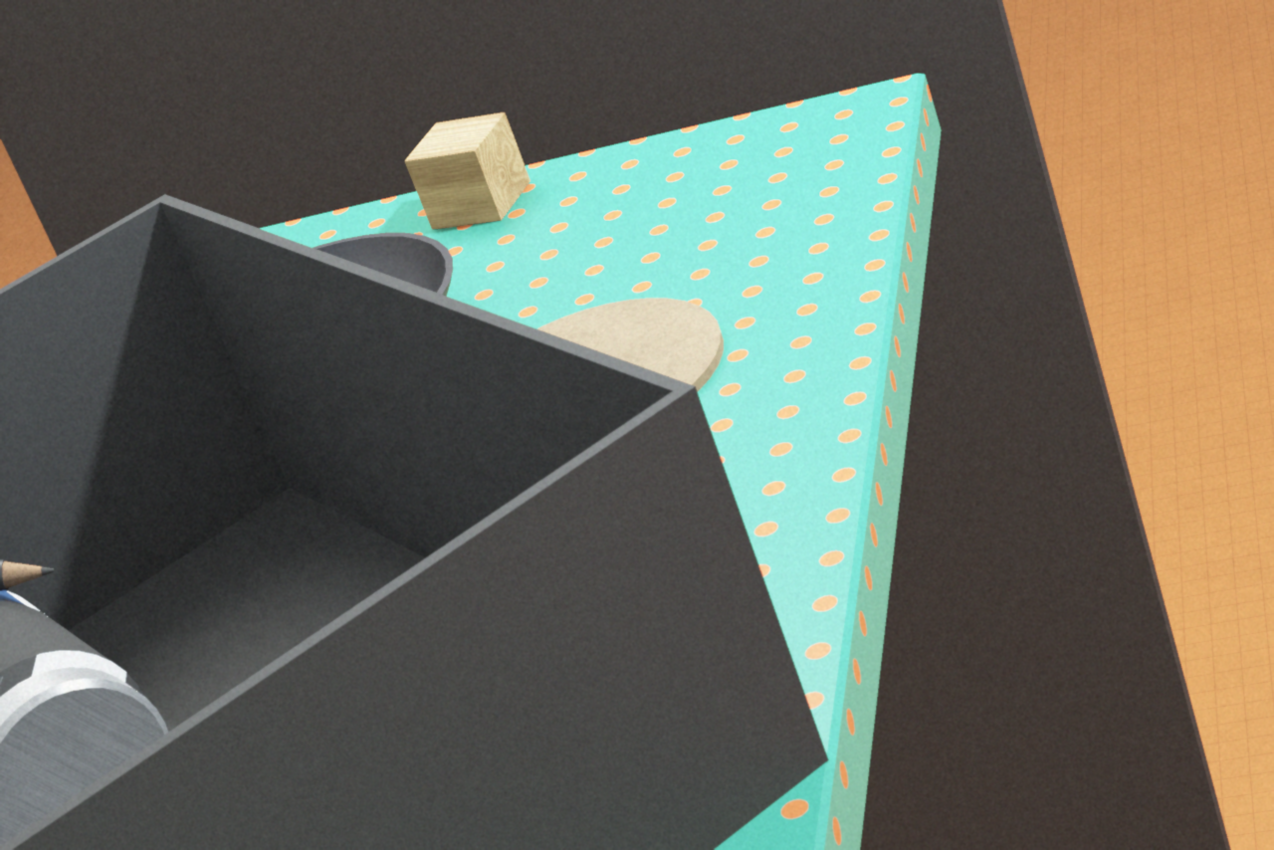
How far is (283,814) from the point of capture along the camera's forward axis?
601 mm

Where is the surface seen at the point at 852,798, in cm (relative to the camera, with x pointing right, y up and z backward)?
(5.9, -10.2, -71.2)

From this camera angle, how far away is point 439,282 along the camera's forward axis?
1.00 metres

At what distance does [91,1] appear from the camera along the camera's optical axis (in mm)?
1340

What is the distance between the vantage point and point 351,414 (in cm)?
83.7

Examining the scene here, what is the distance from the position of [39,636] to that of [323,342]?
0.429ft

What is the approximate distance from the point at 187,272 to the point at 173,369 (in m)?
0.03

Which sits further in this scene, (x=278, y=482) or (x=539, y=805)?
(x=278, y=482)

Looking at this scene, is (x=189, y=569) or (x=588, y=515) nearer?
(x=588, y=515)

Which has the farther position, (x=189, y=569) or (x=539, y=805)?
(x=189, y=569)

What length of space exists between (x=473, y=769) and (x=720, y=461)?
0.323ft

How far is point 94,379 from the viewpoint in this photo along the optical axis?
0.88 m

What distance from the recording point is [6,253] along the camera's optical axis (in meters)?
3.93

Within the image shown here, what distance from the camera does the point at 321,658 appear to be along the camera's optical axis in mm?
598

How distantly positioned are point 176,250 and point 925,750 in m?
0.76

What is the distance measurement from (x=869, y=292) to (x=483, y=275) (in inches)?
7.31

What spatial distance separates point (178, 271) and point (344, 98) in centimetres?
47.8

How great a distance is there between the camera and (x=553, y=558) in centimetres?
63.0

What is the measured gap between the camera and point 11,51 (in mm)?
1362

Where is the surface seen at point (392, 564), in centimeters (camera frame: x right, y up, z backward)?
(-8.0, -4.6, -85.8)

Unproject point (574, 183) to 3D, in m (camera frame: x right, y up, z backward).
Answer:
(-0.026, 0.101, -1.088)
